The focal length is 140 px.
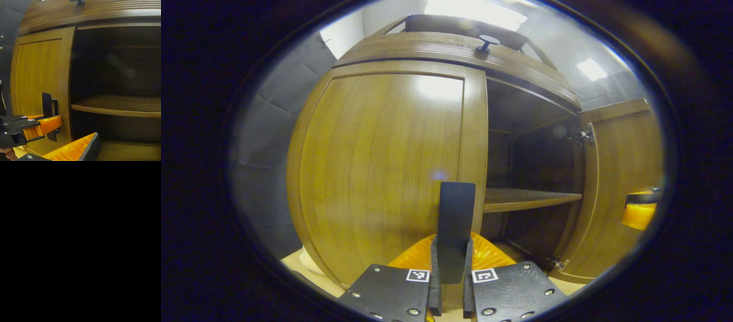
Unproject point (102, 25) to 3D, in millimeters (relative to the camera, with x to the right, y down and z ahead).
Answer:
(46, -157, 307)

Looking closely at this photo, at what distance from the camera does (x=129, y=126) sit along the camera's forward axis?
0.593 m

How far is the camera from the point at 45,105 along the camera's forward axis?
0.331 m

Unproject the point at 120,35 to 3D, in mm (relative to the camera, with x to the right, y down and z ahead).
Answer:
(115, -157, 376)

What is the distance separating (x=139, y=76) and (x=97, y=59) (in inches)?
8.51

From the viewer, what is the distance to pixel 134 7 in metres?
0.258

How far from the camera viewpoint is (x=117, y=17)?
27.9 cm

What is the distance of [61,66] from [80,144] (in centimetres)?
24.4

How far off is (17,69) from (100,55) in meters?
0.377

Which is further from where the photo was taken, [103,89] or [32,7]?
[103,89]

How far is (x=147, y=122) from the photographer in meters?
0.551

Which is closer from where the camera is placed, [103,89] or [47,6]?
[47,6]

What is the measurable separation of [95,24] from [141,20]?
0.385ft

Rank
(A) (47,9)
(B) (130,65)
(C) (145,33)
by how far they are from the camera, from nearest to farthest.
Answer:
(C) (145,33) < (A) (47,9) < (B) (130,65)

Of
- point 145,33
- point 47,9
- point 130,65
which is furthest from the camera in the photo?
point 130,65

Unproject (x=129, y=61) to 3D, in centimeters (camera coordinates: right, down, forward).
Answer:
(21.7, -9.9, 55.9)

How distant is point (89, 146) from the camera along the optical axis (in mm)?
126

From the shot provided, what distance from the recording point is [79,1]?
0.314 meters

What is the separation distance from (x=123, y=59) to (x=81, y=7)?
33.9 centimetres

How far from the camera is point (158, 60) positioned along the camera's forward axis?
1.623 ft

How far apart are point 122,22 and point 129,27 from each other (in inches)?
1.00

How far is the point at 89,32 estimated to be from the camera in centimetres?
36.2

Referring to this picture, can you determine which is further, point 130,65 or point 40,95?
point 130,65
